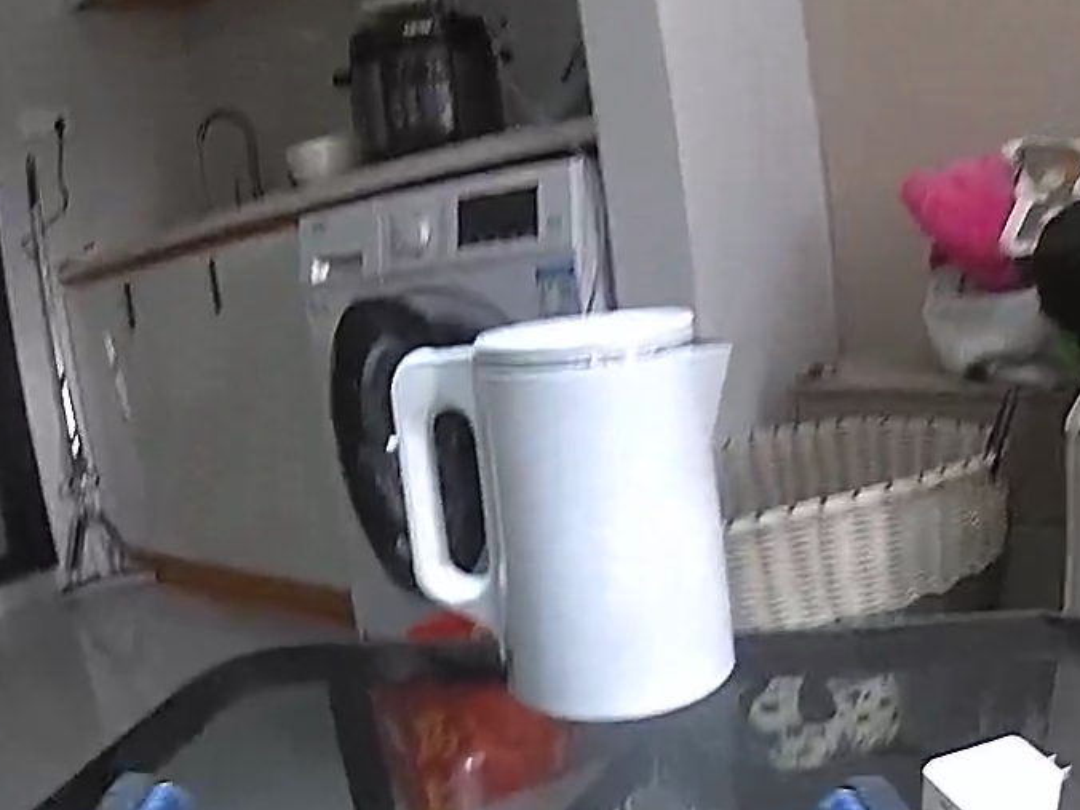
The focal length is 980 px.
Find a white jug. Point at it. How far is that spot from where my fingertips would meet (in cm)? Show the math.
Where the fingertips would meet: at (513, 808), depth ≈ 12.9 cm
White jug: at (588, 416), depth ≈ 52.8 cm
Ahead = object depth - fingertip depth = 52.8 - 12.9 = 39.9 cm
Right of the fingertips ≈ 4.4 cm
Down from the fingertips ≈ -10.3 cm
Total distance = √(ahead² + right² + down²) = √(39.9² + 4.4² + (-10.3)²) = 41.4 cm
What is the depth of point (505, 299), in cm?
140.4
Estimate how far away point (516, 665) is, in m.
0.606
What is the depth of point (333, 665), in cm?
71.4
